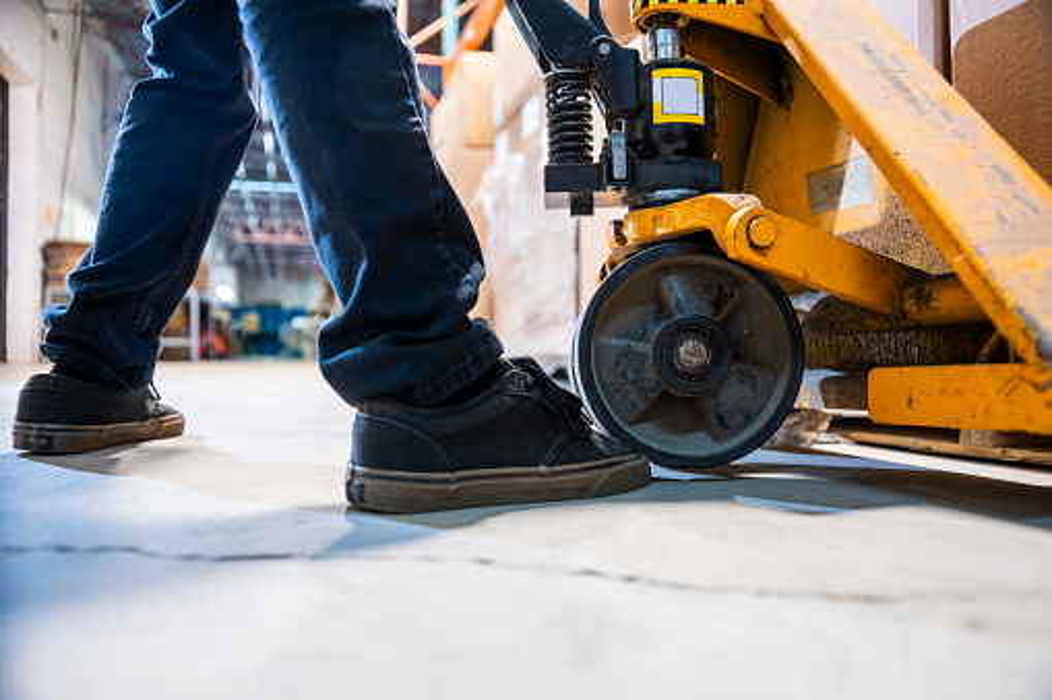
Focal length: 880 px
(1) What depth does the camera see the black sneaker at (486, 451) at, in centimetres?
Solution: Approx. 78 centimetres.
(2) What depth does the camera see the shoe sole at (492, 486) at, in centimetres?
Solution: Approx. 78 centimetres.
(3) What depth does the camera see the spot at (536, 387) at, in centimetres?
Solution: Approx. 83 centimetres.
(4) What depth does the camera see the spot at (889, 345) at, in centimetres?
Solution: Approx. 105 centimetres.
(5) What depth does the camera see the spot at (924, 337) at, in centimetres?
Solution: Approx. 99 centimetres.
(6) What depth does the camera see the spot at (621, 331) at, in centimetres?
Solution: Approx. 96 centimetres.
